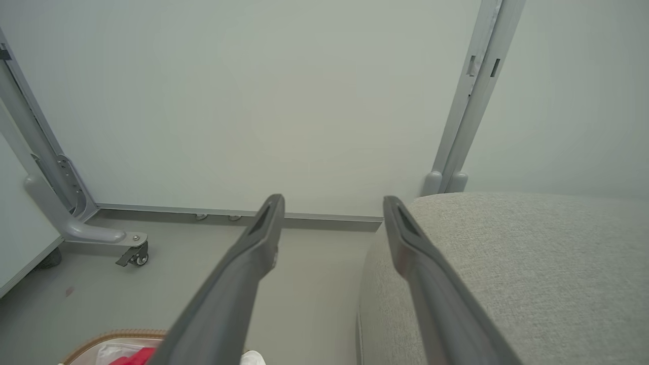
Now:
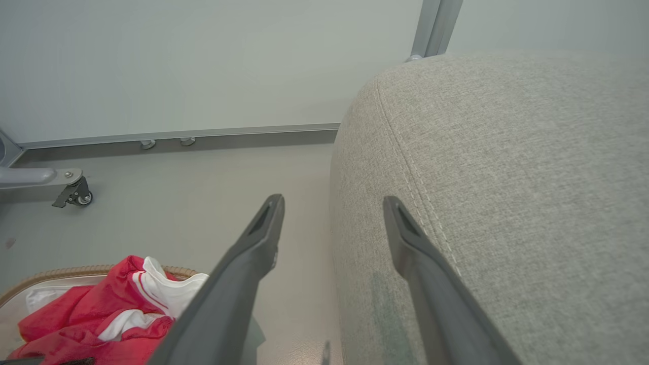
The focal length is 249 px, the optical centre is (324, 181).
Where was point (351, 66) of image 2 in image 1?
[382, 173]
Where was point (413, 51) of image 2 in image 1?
[434, 169]
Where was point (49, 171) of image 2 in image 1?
[121, 233]
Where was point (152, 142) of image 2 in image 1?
[205, 215]
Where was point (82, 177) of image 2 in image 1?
[146, 241]
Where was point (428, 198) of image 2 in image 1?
hidden
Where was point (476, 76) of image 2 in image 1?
[482, 221]
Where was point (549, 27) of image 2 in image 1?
[552, 154]
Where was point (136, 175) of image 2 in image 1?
[188, 243]
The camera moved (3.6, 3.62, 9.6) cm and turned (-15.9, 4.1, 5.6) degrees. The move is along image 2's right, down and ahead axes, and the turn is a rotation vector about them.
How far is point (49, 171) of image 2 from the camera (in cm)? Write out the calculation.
Same point in image 1: (121, 233)
Lens distortion: too large to triangulate
Estimated depth ≈ 50.4 cm
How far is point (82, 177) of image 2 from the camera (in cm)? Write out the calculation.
Same point in image 1: (146, 241)
Lens distortion: too large to triangulate
Estimated depth ≈ 52.2 cm
